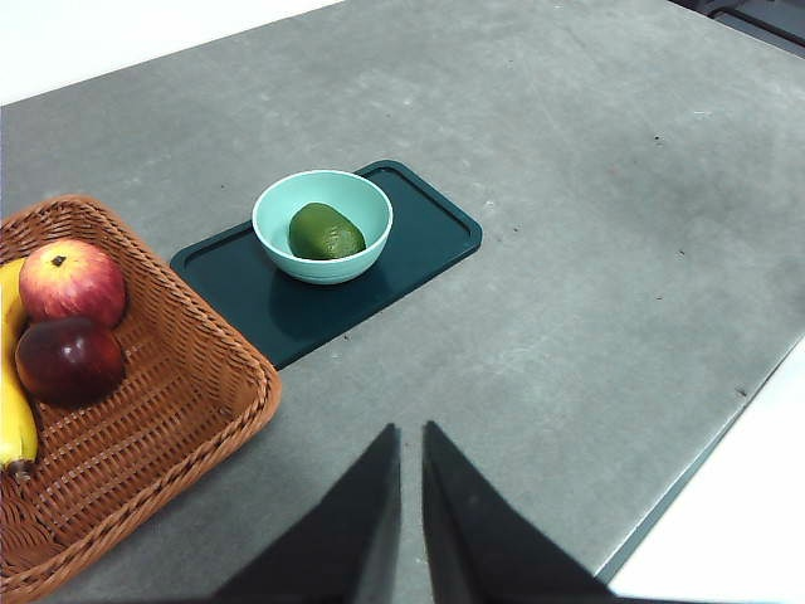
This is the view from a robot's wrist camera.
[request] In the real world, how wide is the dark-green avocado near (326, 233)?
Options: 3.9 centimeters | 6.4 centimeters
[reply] 6.4 centimeters
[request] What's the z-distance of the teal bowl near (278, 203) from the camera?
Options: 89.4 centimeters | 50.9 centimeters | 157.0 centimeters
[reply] 50.9 centimeters
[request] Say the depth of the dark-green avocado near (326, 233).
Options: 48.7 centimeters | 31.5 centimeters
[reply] 48.7 centimeters
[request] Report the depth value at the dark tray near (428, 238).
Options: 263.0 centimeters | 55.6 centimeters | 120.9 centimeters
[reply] 55.6 centimeters
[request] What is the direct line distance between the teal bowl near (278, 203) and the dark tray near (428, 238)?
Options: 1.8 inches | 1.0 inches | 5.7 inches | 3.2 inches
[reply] 5.7 inches
